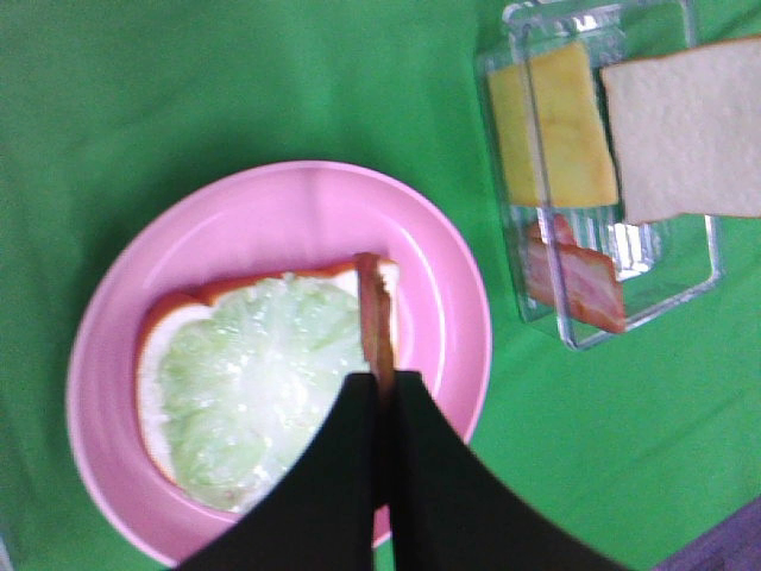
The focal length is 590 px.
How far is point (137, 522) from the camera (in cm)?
26.1
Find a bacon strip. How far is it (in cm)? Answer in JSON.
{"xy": [592, 288], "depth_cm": 30.5}
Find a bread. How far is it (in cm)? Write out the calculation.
Position in the image: (683, 107)
Edge pixels: (680, 53), (691, 212)
Apparent span = √((691 − 680)² + (212 − 53)²) = 159 px
Physical span ≈ 9.6 cm
Distance from the camera = focal length × physical span ÷ apparent span = 590 × 9.6 ÷ 159 = 35.6 cm
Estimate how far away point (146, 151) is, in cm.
27.5
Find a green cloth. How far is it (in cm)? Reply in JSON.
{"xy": [136, 101], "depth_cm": 27.2}
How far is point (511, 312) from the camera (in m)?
0.377
